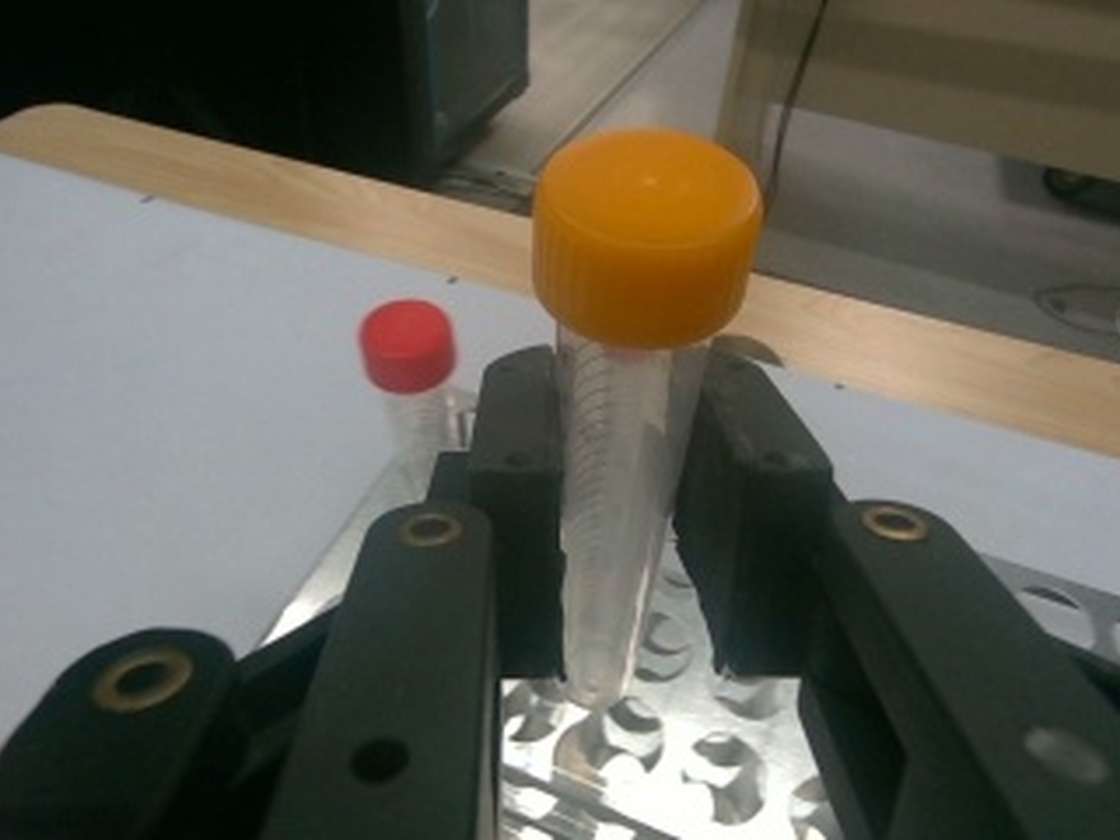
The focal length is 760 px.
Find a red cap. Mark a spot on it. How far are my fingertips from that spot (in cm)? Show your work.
Where the fingertips would meet: pixel (623, 464), depth ~ 11.2 cm
Red cap: pixel (407, 337), depth ~ 16.7 cm
Forward = object depth - fingertip depth = 16.7 - 11.2 = 5.5 cm
Right of the fingertips ~ -4.3 cm
Down from the fingertips ~ -2.5 cm
Distance = sqrt(forward**2 + right**2 + down**2) = sqrt(5.5**2 + (-4.3)**2 + (-2.5)**2) = 7.4 cm
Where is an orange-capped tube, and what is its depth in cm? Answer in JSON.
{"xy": [649, 215], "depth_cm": 5.9}
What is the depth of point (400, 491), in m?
0.22
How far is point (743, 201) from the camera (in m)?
0.06
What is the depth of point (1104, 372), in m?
0.40
